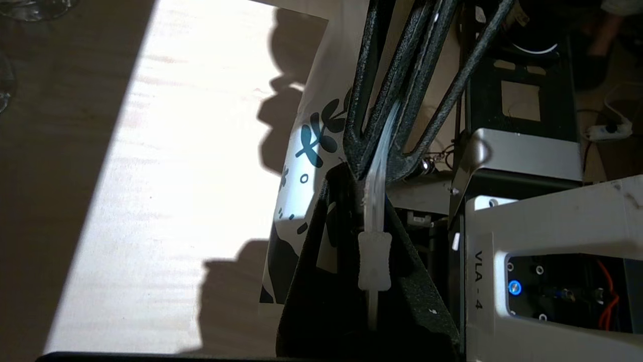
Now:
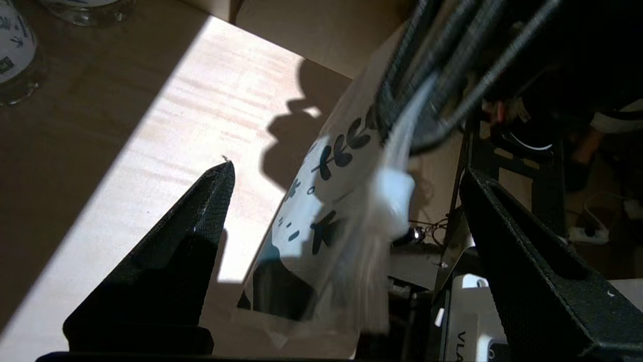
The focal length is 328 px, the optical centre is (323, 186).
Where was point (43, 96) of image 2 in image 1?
[20, 104]
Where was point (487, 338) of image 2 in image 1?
[503, 253]
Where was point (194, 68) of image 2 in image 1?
[160, 42]
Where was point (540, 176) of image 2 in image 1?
[547, 82]
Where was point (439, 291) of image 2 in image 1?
[453, 217]
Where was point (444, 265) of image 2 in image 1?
[455, 191]
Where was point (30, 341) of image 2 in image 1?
[78, 329]
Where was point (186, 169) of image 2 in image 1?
[175, 149]
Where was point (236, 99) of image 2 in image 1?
[210, 66]
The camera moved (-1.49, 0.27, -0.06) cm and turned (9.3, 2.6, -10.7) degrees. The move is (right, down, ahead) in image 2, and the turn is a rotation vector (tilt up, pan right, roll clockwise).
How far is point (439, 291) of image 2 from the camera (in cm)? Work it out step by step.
Same point in image 1: (453, 217)
Lens distortion: small
Corrected for the turn = (453, 217) rotated by (-9.3, -2.6, 10.7) degrees = (427, 294)
Parallax in x = 427 - 439 = -12 px
Pixels from centre = 427 - 323 = 104 px
Depth = (focal length * move right - pixels from centre * move ahead) / parallax = (328 * (-1.49) - 104 * (-0.06)) / (-12) = (-488.72 - (-6.24)) / (-12) = -482.48 / (-12) = 40.2 cm
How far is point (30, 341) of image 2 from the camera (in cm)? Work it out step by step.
Same point in image 1: (78, 329)
Lens distortion: small
Corrected for the turn = (78, 329) rotated by (-9.3, -2.6, 10.7) degrees = (2, 347)
Parallax in x = 2 - 30 = -28 px
Pixels from centre = 2 - 323 = -321 px
Depth = (focal length * move right - pixels from centre * move ahead) / parallax = (328 * (-1.49) - (-321) * (-0.06)) / (-28) = (-488.72 - 19.26) / (-28) = -507.98 / (-28) = 18.1 cm
